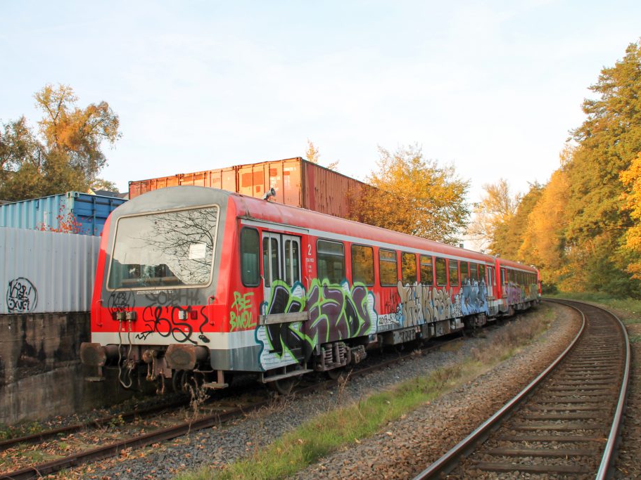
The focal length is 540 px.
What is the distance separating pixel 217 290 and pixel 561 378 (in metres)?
6.39

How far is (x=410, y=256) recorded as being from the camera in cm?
1273

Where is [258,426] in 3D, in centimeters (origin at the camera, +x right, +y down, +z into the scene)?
(-79, 238, 687)

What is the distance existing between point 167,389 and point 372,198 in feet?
51.5

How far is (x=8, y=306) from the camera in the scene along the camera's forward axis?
6.96 metres

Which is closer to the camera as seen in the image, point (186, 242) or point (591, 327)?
point (186, 242)

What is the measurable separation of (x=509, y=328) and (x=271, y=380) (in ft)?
47.8

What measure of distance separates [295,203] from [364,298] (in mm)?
7888

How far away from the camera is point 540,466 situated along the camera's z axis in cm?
500

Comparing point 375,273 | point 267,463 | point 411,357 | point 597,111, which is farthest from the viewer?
point 597,111

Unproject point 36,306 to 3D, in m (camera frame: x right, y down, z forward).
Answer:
(-3.90, 0.92, 7.37)

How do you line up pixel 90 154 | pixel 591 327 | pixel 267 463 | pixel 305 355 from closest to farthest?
pixel 267 463
pixel 305 355
pixel 591 327
pixel 90 154

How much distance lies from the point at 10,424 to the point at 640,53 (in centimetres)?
3189

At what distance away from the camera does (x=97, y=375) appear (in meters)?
7.70

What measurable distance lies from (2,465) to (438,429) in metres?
4.66

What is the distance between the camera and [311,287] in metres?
8.54

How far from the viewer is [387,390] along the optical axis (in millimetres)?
9534

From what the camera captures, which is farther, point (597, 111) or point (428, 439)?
point (597, 111)

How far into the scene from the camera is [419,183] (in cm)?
2730

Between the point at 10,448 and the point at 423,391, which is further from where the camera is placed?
the point at 423,391

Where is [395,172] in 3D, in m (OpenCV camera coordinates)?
(3.84, -3.45, 27.67)

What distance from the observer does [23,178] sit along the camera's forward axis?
1362 inches

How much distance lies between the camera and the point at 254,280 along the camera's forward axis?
727cm
